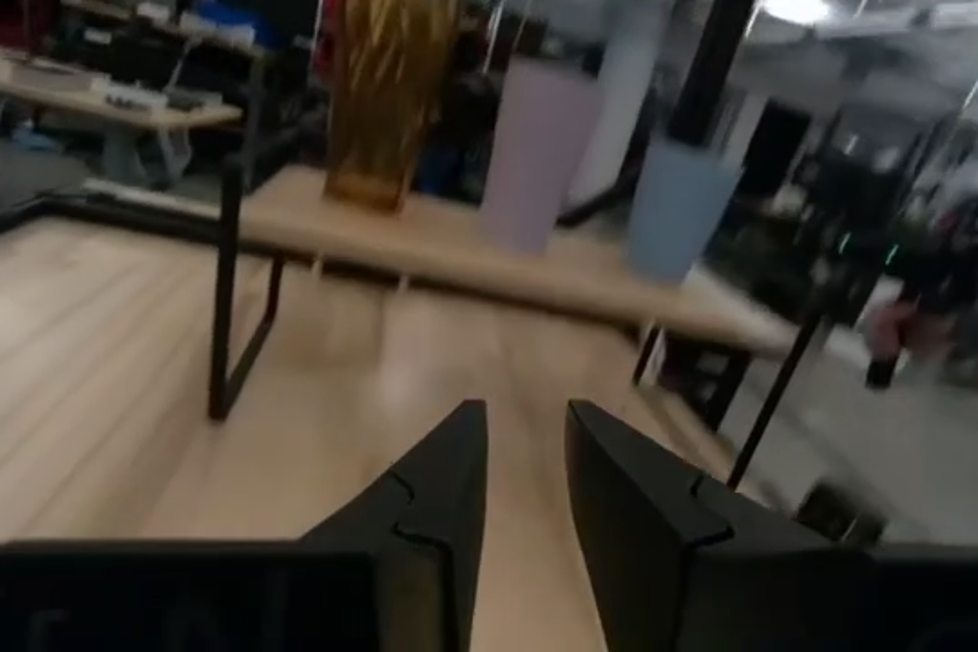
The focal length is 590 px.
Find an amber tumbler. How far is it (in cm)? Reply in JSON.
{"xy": [393, 33], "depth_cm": 42.9}
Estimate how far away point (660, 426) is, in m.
0.59
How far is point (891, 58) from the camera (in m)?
3.81
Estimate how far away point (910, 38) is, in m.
3.75
